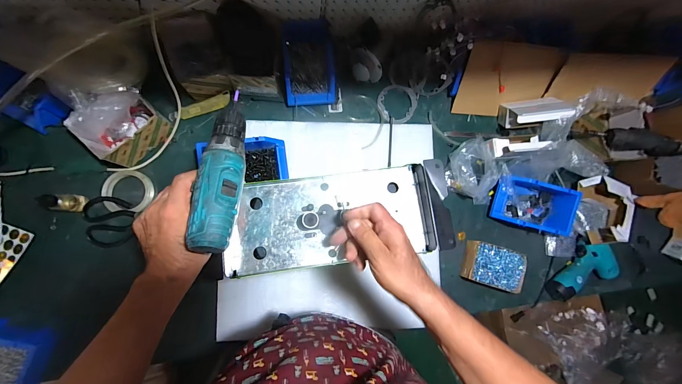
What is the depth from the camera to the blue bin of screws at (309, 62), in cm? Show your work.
Edge pixels: (306, 19), (313, 105)
True span parallel to the image plane: about 20.8 cm
Apparent span = sqrt((313 - 306)^2 + (105 - 19)^2) = 86 px
Focal length: about 290 px
Distance = focal length * true span / apparent span = 290 * 20.8 / 86 = 70.1 cm
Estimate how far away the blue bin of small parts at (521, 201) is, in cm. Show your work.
Edge pixels: (494, 194), (575, 215)
True span parallel to the image plane: about 21.3 cm
Apparent span = sqrt((575 - 494)^2 + (215 - 194)^2) = 84 px
Distance = focal length * true span / apparent span = 290 * 21.3 / 84 = 73.5 cm
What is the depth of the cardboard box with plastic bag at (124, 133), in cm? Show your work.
Edge pixels: (91, 99), (148, 153)
True span parallel to the image plane: about 16.1 cm
Apparent span = sqrt((148 - 91)^2 + (153 - 99)^2) = 79 px
Distance = focal length * true span / apparent span = 290 * 16.1 / 79 = 59.1 cm
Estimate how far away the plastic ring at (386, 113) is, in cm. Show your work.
Edge pixels: (376, 102), (418, 102)
True span parallel to the image plane: about 10.9 cm
Apparent span = 418 - 376 = 42 px
Distance = focal length * true span / apparent span = 290 * 10.9 / 42 = 75.3 cm
